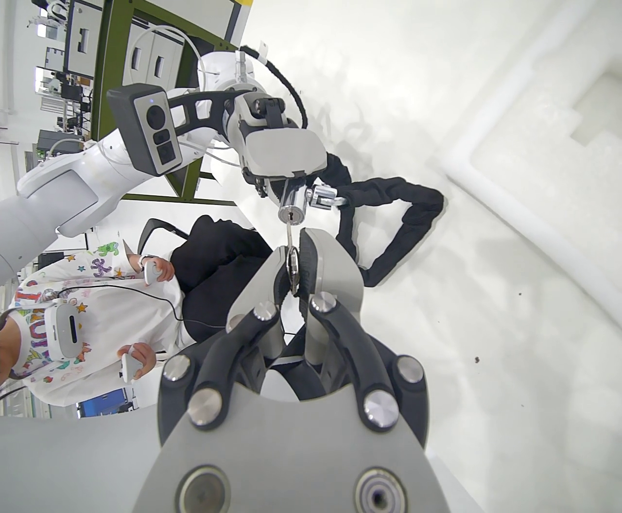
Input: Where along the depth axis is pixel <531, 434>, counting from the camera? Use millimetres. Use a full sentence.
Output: In camera coordinates, pixel <531, 434> has a depth of 200 millimeters.
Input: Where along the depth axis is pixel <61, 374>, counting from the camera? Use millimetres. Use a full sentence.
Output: In camera coordinates, pixel <61, 374> has a depth of 563 millimeters.
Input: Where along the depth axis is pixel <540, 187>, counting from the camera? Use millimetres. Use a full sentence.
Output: In camera coordinates, pixel <540, 187> has a depth of 160 millimeters.
